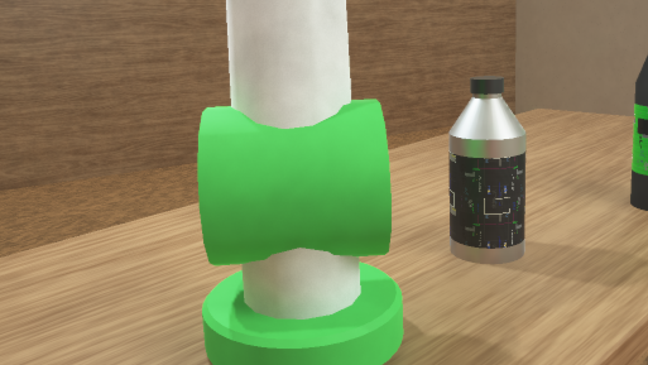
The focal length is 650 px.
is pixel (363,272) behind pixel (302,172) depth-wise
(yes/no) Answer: Yes.
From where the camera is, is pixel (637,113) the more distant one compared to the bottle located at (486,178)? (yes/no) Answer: Yes.
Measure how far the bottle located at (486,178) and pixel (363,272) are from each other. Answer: About 0.151 m.
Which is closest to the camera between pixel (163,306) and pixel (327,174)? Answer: Closer: pixel (327,174)
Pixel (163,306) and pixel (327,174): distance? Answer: They're about 0.223 m apart.
